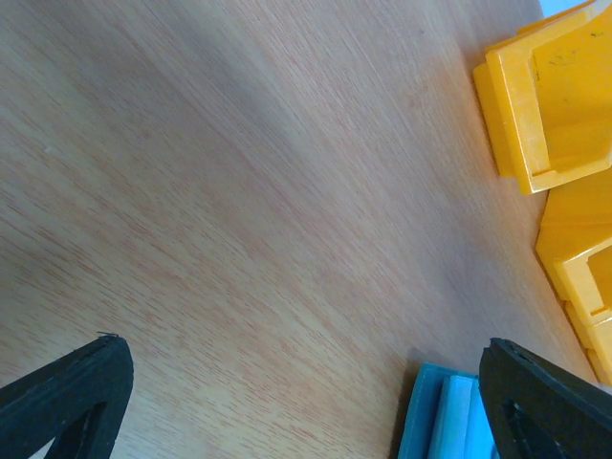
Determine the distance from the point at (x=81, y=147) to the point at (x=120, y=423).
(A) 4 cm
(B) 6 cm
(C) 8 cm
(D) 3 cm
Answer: C
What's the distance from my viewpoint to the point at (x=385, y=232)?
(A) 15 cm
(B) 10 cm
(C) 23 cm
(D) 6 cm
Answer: C
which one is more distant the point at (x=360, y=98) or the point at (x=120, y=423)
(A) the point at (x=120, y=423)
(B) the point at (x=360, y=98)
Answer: B
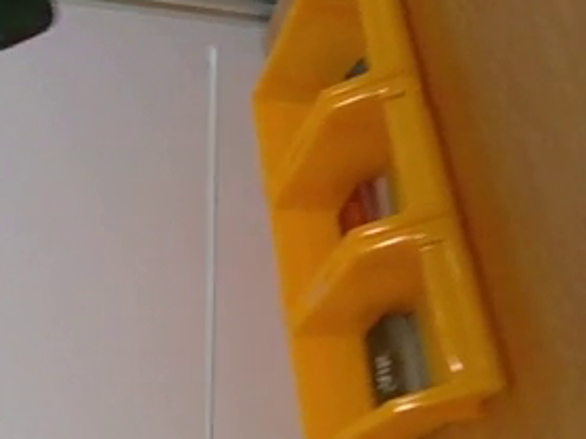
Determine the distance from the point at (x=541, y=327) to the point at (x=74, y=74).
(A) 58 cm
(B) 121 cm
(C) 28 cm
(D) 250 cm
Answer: A
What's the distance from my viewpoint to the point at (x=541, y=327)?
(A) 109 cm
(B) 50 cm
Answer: B
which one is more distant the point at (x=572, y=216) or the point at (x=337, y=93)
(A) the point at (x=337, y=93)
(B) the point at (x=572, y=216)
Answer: A
